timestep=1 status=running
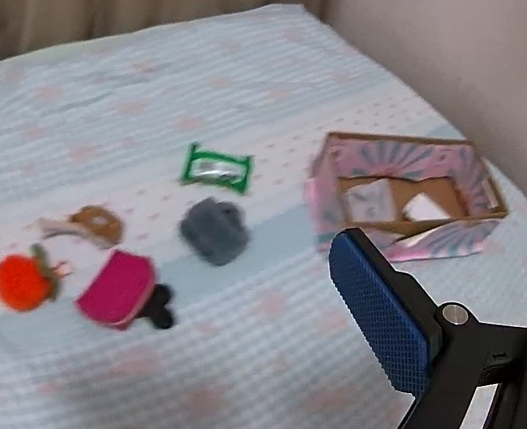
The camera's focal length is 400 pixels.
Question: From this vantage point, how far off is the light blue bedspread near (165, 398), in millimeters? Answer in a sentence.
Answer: Its depth is about 415 millimetres.

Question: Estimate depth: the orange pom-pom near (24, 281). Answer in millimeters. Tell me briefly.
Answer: 396 millimetres from the camera.

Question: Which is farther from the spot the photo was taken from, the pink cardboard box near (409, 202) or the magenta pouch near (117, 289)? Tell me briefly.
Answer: Looks like the pink cardboard box.

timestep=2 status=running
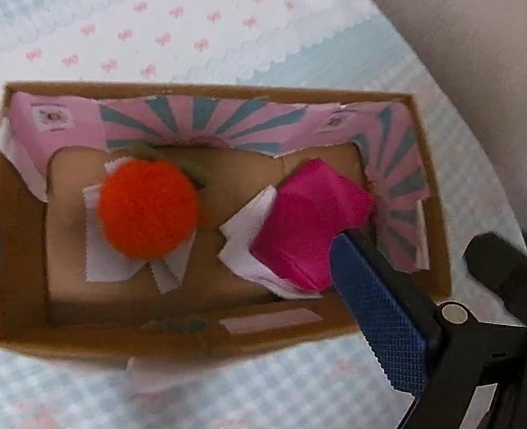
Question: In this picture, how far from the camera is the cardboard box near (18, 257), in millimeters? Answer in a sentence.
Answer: The depth is 218 millimetres.

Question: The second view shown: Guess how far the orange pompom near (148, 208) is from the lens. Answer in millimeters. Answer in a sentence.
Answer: It's 248 millimetres away.

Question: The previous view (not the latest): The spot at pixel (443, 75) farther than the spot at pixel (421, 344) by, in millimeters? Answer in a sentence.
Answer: It's 829 millimetres deeper.

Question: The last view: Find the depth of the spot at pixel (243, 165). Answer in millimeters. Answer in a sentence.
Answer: I'd estimate 323 millimetres.

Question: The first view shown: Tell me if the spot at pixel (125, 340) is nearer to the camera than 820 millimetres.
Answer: yes

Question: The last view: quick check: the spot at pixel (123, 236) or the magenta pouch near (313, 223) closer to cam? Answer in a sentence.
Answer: The spot at pixel (123, 236) sits closer.

